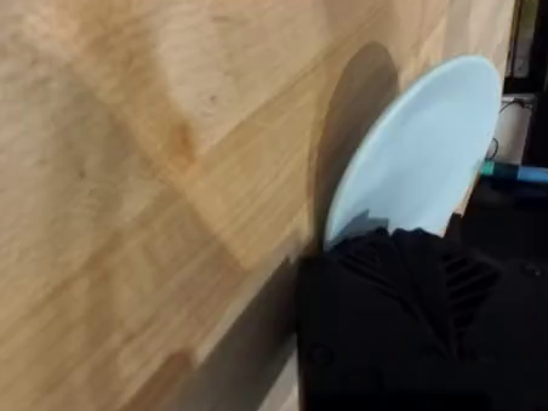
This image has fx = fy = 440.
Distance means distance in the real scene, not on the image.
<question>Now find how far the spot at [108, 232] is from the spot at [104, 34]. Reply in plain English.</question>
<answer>The direct distance between the spot at [104, 34] and the spot at [108, 232] works out to 3.6cm.</answer>
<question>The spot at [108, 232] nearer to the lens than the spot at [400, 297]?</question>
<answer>yes</answer>
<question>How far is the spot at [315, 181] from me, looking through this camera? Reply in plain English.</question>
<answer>The spot at [315, 181] is at a depth of 16.2cm.</answer>
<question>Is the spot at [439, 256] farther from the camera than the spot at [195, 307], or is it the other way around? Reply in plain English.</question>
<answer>Out of the spot at [439, 256] and the spot at [195, 307], the one further from the camera is the spot at [439, 256].</answer>
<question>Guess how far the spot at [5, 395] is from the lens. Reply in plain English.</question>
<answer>The z-distance from the camera to the spot at [5, 395] is 7.4cm.</answer>
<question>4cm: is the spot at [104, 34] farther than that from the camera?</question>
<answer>yes</answer>
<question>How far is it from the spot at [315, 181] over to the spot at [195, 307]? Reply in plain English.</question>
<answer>The segment joining the spot at [315, 181] and the spot at [195, 307] has a length of 7.0cm.</answer>
